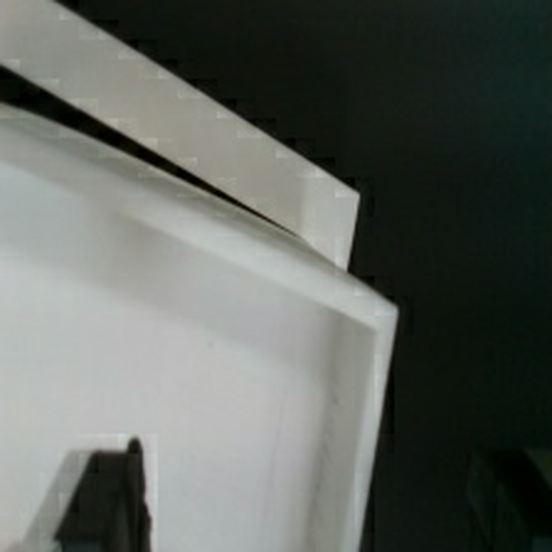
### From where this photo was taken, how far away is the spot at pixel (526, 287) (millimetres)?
Around 240 mm.

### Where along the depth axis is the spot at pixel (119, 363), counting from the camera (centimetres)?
Around 11.1 cm.

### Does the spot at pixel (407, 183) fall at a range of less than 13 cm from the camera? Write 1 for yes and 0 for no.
0

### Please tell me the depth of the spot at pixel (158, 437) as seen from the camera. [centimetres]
Around 11.4 cm.

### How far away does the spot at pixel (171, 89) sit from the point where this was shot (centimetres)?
Around 16.5 cm.

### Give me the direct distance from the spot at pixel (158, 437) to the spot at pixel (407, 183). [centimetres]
Around 16.1 cm.

